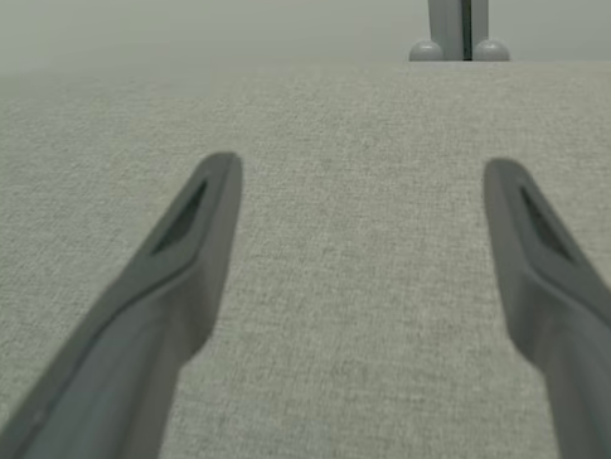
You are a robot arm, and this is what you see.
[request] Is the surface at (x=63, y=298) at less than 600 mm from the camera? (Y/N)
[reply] Y
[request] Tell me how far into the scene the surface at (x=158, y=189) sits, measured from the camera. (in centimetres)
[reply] 29.7 cm
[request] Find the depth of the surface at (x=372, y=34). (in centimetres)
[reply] 67.5 cm
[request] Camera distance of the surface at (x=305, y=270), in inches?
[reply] 9.4 in
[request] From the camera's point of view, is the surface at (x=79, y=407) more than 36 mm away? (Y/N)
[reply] Y
